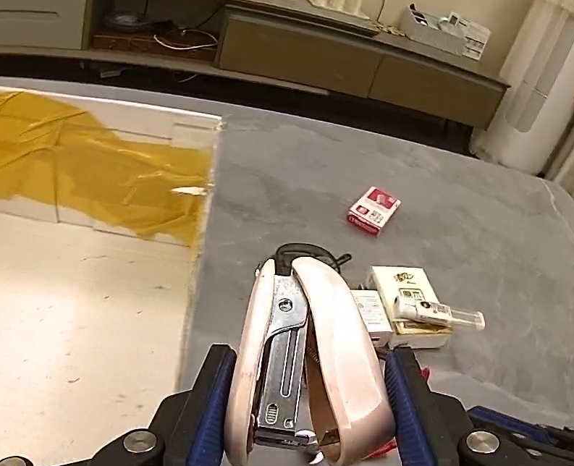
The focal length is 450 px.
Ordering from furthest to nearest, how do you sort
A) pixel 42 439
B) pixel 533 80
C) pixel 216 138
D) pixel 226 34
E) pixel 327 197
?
pixel 533 80, pixel 226 34, pixel 327 197, pixel 216 138, pixel 42 439

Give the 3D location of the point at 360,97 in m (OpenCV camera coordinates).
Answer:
(0.263, -0.496, 1.556)

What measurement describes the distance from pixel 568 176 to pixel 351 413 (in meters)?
2.056

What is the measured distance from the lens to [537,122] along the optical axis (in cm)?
158.6

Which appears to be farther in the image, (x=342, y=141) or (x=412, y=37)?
(x=412, y=37)

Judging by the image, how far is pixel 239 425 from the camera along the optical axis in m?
0.092

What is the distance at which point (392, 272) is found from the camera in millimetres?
353

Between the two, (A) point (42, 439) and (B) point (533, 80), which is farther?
(B) point (533, 80)

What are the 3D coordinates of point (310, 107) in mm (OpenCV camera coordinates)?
(84, -472, 1627)

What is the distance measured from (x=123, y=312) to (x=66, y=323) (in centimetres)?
4.1

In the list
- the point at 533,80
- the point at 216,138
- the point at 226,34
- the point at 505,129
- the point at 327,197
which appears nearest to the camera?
the point at 216,138

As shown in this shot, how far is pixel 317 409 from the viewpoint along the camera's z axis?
108mm

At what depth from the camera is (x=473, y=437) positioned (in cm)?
7.3

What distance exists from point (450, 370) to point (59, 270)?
0.304m

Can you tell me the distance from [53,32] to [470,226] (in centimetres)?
140.6

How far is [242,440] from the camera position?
0.301 feet

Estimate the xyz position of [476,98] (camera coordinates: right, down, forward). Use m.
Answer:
(0.737, -0.534, 1.575)

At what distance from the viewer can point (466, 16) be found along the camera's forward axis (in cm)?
167.8

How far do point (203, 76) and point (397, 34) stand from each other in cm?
76.8

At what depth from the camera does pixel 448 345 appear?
0.339 metres

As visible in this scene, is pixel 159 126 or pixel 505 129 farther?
pixel 505 129

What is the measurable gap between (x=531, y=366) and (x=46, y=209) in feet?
1.418

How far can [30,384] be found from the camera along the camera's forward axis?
22.2 cm
